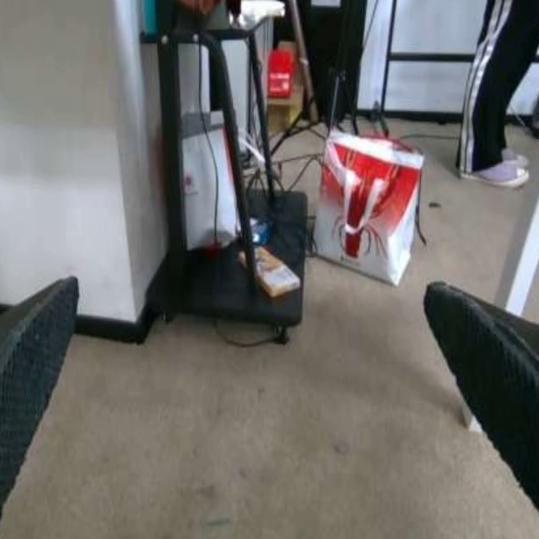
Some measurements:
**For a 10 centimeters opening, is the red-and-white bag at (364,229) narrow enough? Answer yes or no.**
no

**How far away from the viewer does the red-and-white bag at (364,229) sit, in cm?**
127.0

